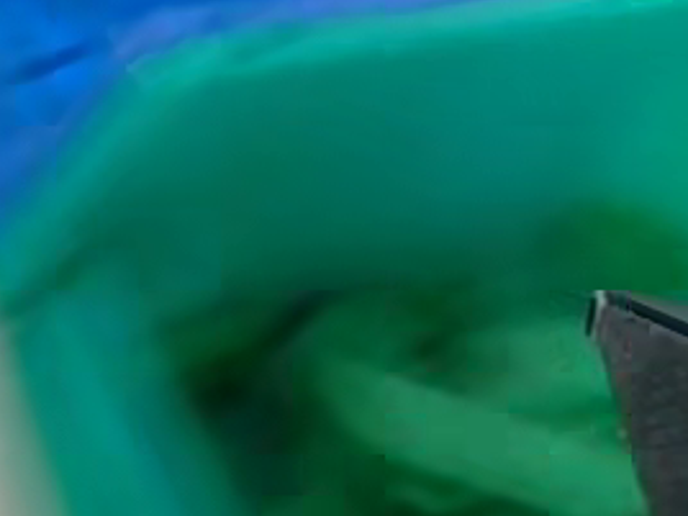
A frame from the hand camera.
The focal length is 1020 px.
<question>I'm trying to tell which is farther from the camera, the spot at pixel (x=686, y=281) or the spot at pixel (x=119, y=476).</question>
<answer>spot at pixel (x=686, y=281)</answer>
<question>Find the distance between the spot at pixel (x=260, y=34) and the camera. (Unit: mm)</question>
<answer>182</answer>
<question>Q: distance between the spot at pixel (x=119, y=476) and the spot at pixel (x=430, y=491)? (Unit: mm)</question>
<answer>58</answer>
